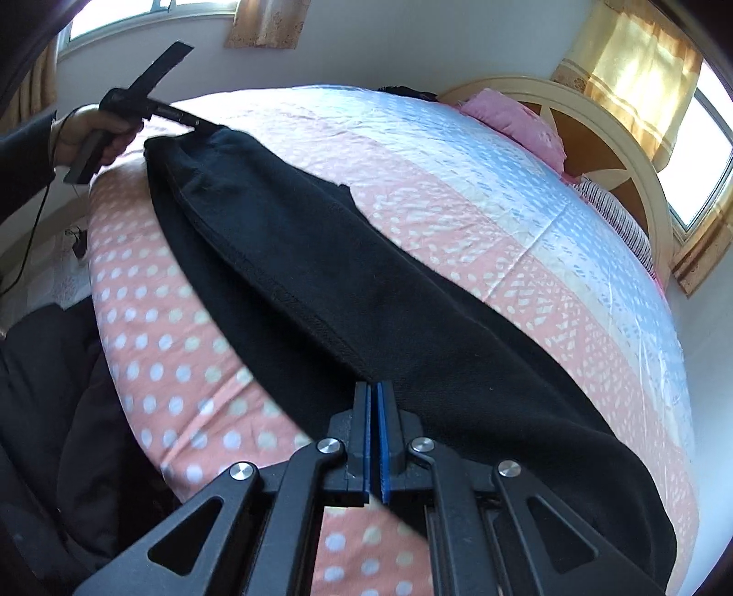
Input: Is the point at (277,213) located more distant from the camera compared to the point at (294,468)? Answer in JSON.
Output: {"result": true}
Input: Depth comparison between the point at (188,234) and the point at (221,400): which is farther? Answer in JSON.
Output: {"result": "point at (188,234)"}
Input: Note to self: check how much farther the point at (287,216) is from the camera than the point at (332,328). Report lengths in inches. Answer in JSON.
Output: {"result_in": 1.7}
